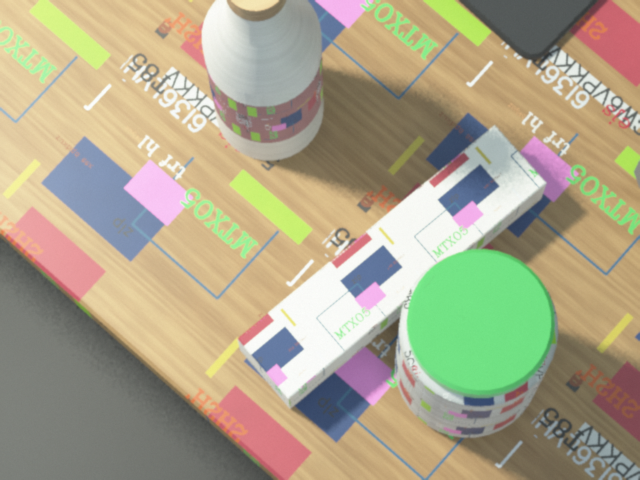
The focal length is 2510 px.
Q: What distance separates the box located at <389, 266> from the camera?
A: 1.33 meters from the camera.
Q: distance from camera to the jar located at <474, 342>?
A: 1.22 meters.
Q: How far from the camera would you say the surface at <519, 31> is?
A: The depth is 1.39 meters.
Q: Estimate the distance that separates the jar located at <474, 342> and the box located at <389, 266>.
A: Somewhere around 0.13 meters.
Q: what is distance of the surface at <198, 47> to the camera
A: I'd estimate 1.40 meters.
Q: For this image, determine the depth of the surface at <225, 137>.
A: 1.38 meters or so.
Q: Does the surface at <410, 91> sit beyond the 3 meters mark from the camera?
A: No
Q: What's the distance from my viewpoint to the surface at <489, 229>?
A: Roughly 1.34 meters from the viewpoint.
